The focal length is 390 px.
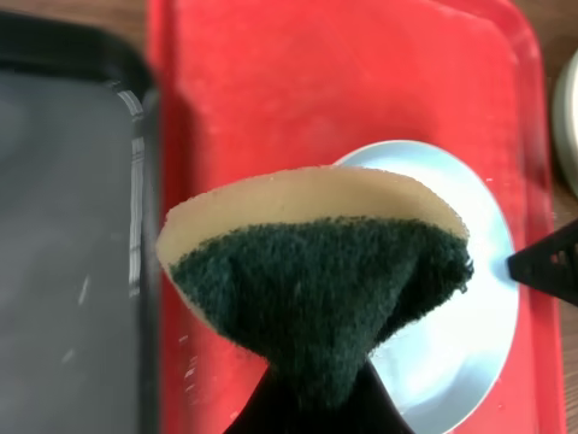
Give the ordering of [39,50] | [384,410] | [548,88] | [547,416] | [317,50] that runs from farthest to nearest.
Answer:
[548,88], [547,416], [317,50], [39,50], [384,410]

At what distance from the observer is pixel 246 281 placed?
0.069m

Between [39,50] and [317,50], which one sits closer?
[39,50]

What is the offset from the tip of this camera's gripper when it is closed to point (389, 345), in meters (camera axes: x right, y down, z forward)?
(0.058, 0.049, 0.153)

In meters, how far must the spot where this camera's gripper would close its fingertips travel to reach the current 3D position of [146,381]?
0.131

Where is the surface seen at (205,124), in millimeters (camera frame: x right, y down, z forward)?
(-45, -50, 218)

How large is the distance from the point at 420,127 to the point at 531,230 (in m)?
0.133

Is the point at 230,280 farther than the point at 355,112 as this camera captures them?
No

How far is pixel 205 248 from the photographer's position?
69 mm

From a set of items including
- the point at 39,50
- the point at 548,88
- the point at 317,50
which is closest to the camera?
the point at 39,50

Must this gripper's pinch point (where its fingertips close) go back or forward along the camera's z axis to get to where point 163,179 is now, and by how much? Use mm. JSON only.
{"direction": "forward", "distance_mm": 106}

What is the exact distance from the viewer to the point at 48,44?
7.00 inches

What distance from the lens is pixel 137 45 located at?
0.687 ft

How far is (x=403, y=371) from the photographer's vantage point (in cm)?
25.0

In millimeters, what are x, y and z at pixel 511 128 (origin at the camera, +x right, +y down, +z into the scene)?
(185, -74, 309)

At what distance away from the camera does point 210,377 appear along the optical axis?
0.208 metres

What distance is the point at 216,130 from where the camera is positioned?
220 mm

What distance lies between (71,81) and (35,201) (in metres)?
0.059

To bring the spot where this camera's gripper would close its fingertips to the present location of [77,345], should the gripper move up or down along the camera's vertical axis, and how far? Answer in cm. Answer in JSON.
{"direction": "down", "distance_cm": 2.5}

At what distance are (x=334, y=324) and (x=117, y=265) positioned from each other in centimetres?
15.8

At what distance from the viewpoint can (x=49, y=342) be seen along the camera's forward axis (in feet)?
0.603

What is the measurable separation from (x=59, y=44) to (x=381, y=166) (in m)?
0.179

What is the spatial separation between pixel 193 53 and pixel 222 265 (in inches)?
7.27

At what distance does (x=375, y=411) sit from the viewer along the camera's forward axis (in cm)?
6.0

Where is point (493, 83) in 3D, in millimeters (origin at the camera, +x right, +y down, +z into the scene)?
(167, -109, 305)

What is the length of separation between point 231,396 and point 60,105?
167 mm

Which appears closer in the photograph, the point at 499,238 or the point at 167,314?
the point at 167,314
